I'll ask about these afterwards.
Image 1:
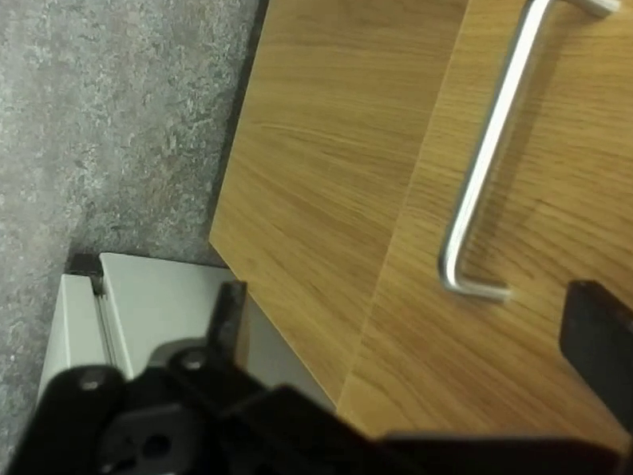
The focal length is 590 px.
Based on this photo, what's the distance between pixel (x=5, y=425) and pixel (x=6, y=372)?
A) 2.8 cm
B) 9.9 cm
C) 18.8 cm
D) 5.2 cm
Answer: B) 9.9 cm
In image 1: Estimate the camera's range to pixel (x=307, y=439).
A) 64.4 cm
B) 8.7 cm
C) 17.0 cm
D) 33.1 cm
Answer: B) 8.7 cm
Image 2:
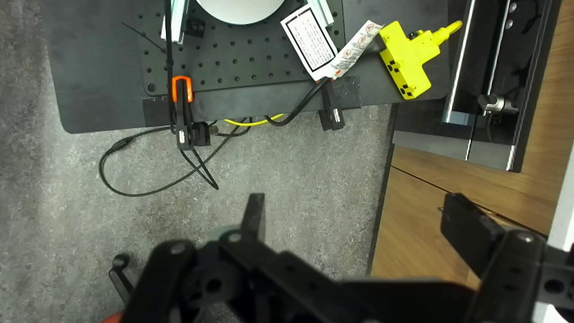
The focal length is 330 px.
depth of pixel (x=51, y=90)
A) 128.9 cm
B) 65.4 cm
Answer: A) 128.9 cm
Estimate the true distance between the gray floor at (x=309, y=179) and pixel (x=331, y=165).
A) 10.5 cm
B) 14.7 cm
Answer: A) 10.5 cm
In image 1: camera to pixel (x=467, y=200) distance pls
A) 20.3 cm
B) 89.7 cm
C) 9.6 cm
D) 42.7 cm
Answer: A) 20.3 cm
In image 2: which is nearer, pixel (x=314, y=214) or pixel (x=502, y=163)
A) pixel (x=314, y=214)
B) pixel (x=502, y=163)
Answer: B) pixel (x=502, y=163)
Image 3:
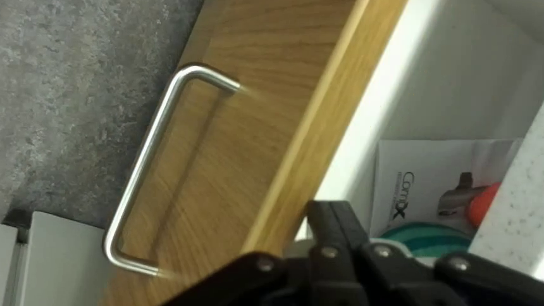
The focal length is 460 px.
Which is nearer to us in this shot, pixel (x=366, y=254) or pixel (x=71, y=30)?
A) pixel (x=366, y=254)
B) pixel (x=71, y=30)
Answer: A) pixel (x=366, y=254)
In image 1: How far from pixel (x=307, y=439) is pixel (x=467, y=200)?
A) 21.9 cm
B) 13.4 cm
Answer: B) 13.4 cm
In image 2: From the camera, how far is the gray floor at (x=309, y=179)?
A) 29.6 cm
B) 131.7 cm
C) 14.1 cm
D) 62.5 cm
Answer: B) 131.7 cm
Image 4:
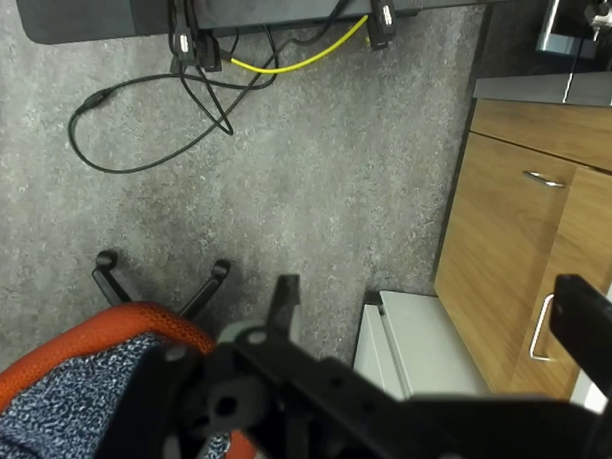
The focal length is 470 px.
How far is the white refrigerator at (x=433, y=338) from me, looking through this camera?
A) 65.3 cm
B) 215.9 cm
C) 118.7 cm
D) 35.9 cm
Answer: C) 118.7 cm
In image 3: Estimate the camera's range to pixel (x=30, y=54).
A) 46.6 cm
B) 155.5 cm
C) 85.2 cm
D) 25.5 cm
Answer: C) 85.2 cm
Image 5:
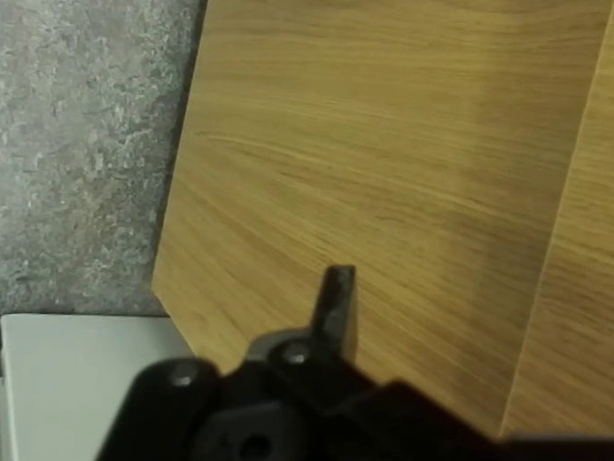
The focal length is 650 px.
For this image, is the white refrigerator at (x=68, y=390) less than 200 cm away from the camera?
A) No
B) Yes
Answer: B) Yes
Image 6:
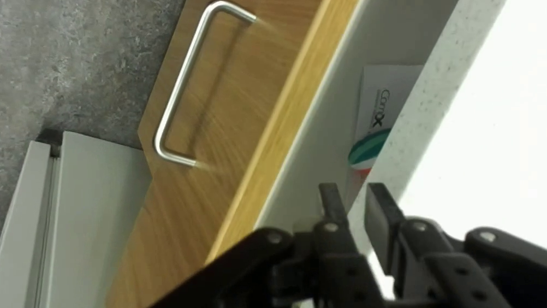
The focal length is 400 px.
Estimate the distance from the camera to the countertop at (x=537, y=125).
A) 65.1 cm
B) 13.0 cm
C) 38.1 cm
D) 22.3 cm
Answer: D) 22.3 cm
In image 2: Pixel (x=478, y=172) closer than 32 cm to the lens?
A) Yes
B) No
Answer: B) No
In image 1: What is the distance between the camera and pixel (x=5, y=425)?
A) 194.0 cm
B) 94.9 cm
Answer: B) 94.9 cm
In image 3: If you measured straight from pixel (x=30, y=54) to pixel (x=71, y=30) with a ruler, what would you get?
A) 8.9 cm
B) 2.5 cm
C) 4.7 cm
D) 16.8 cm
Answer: A) 8.9 cm
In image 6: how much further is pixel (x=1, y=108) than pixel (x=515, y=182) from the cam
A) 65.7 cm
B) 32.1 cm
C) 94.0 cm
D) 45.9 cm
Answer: A) 65.7 cm
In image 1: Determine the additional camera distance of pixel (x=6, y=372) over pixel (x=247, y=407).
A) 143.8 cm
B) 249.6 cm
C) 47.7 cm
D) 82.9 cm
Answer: D) 82.9 cm
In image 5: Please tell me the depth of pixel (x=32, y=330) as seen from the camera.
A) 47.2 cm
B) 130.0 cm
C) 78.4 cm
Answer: C) 78.4 cm
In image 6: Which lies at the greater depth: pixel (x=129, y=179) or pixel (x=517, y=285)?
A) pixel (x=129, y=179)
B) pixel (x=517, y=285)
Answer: A) pixel (x=129, y=179)
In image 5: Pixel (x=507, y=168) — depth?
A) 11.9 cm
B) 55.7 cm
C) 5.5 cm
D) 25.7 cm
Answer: D) 25.7 cm
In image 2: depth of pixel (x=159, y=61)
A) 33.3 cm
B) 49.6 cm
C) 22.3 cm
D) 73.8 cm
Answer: B) 49.6 cm
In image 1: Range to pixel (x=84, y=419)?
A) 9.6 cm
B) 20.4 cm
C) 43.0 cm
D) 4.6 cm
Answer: A) 9.6 cm
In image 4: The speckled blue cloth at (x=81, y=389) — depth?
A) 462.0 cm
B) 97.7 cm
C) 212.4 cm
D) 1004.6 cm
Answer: B) 97.7 cm
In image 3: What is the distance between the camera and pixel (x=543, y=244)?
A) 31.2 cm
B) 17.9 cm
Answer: B) 17.9 cm
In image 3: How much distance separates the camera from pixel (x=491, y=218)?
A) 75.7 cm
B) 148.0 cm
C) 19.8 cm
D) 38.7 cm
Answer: C) 19.8 cm
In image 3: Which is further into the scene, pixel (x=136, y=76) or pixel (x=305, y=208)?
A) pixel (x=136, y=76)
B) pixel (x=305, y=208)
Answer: A) pixel (x=136, y=76)
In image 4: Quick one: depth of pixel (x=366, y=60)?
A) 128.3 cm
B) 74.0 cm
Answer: A) 128.3 cm
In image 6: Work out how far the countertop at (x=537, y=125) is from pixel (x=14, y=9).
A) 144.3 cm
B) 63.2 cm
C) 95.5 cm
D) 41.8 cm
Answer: C) 95.5 cm
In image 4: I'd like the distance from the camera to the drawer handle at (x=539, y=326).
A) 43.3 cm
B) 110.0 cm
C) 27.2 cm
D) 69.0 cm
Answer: D) 69.0 cm
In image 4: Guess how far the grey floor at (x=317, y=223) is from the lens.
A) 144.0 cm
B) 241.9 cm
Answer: A) 144.0 cm
